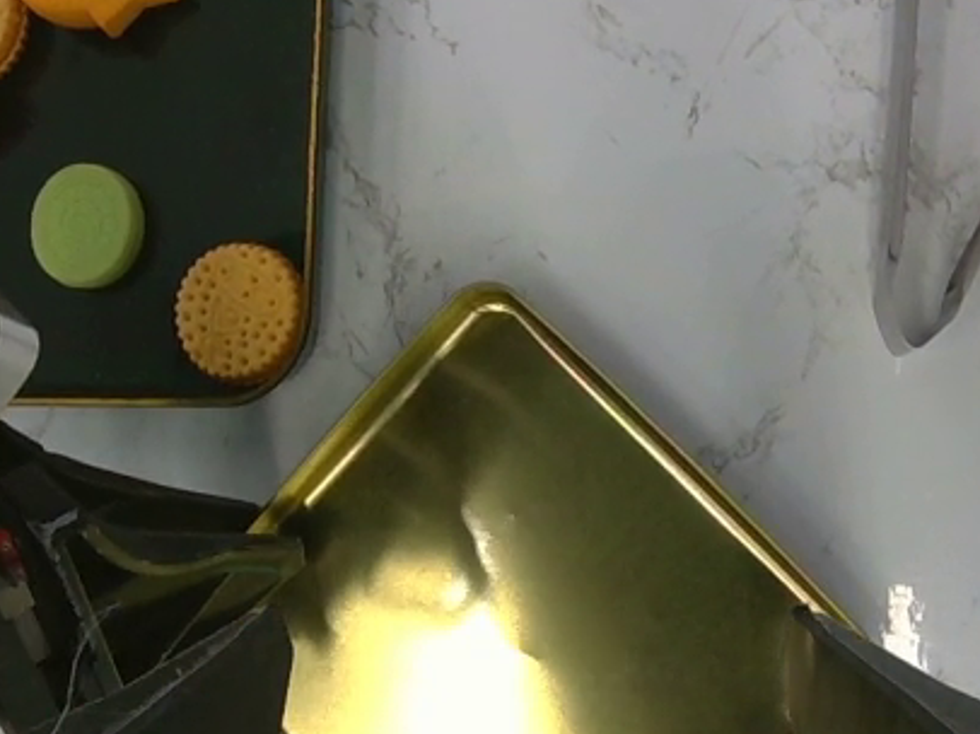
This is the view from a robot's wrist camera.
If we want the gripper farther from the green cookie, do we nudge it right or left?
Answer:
right
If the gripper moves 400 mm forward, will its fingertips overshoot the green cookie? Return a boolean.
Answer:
true
